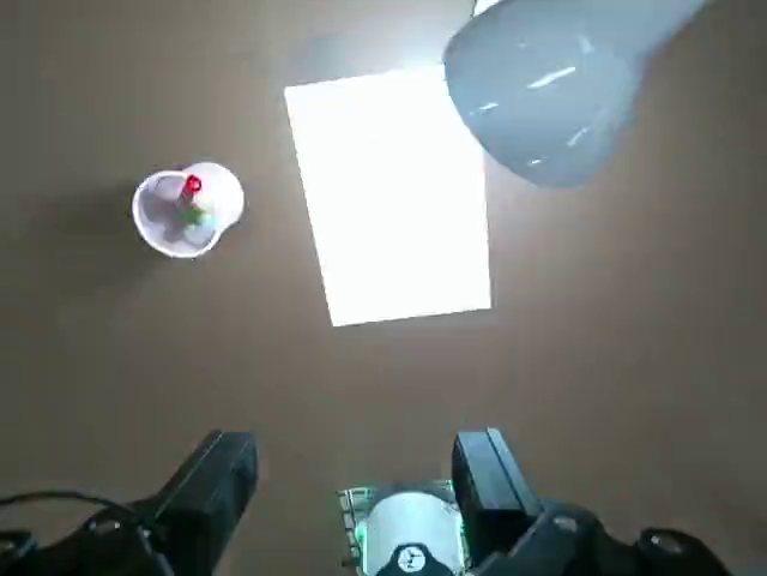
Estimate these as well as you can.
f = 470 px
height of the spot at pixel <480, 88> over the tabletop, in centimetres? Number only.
30.1
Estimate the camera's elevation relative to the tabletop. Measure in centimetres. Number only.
55.4
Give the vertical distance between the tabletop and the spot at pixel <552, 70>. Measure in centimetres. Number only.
31.0
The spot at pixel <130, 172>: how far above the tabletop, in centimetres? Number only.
0.0
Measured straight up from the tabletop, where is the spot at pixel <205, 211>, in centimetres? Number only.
10.4
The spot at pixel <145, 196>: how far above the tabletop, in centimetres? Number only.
8.4
